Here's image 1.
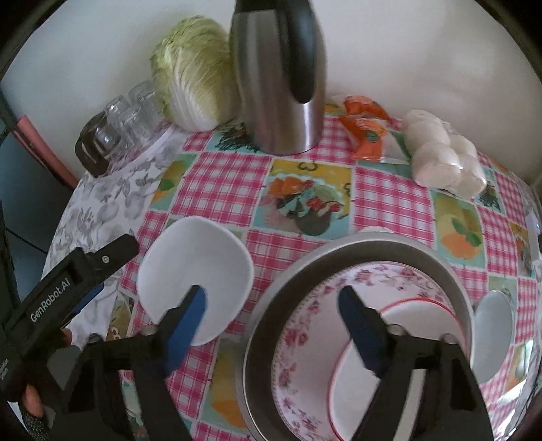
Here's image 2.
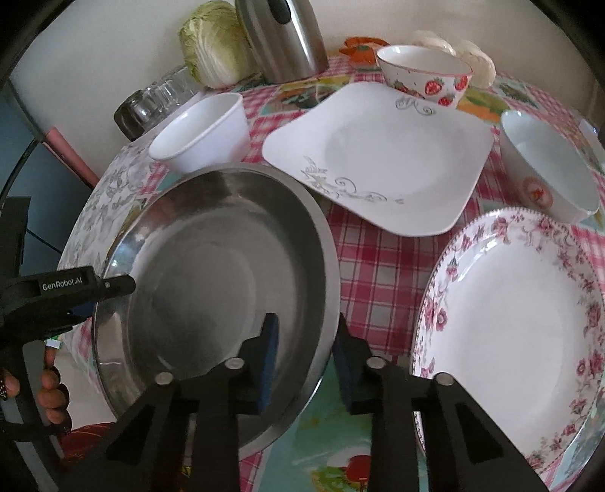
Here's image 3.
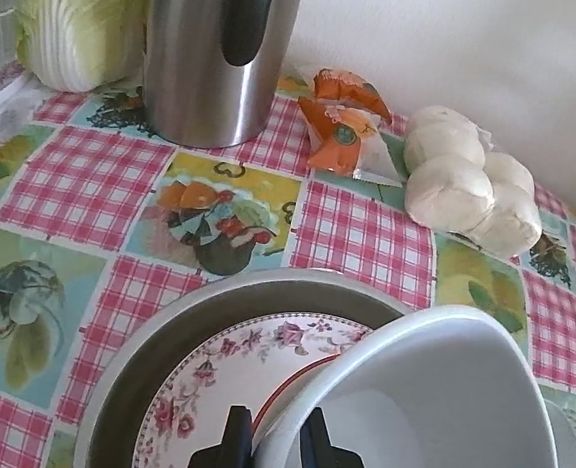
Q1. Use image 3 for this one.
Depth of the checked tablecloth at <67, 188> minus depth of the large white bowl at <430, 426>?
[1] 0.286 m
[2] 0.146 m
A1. [2]

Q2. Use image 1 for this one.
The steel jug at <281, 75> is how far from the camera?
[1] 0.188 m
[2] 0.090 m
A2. [1]

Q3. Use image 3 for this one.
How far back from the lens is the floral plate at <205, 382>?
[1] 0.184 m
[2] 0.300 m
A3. [1]

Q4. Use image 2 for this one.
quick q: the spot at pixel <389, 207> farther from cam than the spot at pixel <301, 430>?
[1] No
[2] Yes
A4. [2]

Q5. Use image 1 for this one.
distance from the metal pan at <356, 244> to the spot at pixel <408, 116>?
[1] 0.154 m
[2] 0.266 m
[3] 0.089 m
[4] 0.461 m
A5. [2]

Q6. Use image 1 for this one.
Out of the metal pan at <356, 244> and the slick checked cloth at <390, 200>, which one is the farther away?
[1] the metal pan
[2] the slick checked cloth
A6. [2]

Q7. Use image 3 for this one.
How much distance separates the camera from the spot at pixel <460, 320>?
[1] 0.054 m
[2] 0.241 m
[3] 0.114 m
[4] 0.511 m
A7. [3]

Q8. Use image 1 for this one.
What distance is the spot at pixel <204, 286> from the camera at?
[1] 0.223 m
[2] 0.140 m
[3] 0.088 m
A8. [1]

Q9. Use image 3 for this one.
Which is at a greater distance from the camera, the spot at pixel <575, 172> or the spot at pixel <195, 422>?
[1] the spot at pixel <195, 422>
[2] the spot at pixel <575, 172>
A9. [2]

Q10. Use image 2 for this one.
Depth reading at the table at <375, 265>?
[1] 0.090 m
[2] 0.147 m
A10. [2]

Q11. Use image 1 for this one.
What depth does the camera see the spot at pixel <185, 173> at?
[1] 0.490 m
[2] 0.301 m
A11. [2]

